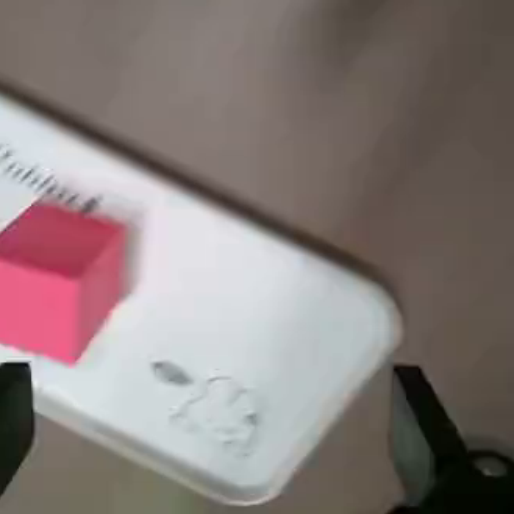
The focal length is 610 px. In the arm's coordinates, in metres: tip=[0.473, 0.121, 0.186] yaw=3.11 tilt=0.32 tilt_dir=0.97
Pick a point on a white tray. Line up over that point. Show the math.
White tray: at (246, 336)
Going straight down, the gripper lands at: (298, 138)
Offset right in the image ≈ -0.030 m
Offset up in the image ≈ -0.136 m
Image right, in the arm's axes = (cos(yaw), sin(yaw)) = (cos(3.11), sin(3.11)) = (-1.000, 0.032)
Image up, in the arm's axes = (-sin(yaw), cos(yaw)) = (-0.032, -1.000)
Move = offset right × image right + offset up × image up = -0.030 × (-1.000, 0.032) + (-0.136) × (-0.032, -1.000) = (0.034, 0.135) m
New position = tip + move = (0.473, 0.121) + (0.034, 0.135) = (0.507, 0.256) m
Length of the move = √(0.034² + 0.135²) = 0.139 m
Lined up to begin with (within 0.02 m)? 0.139 ≥ 0.02, so no
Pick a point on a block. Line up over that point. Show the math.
Block: at (50, 271)
Going straight down, the gripper lands at: (298, 138)
Offset right in the image ≈ -0.124 m
Offset up in the image ≈ -0.063 m
Image right, in the arm's axes = (cos(yaw), sin(yaw)) = (cos(3.11), sin(3.11)) = (-1.000, 0.032)
Image up, in the arm's axes = (-sin(yaw), cos(yaw)) = (-0.032, -1.000)
Move = offset right × image right + offset up × image up = -0.124 × (-1.000, 0.032) + (-0.063) × (-0.032, -1.000) = (0.126, 0.059) m
New position = tip + move = (0.473, 0.121) + (0.126, 0.059) = (0.599, 0.180) m
Length of the move = √(0.126² + 0.059²) = 0.139 m
Lined up to begin with (within 0.02 m)? 0.139 ≥ 0.02, so no
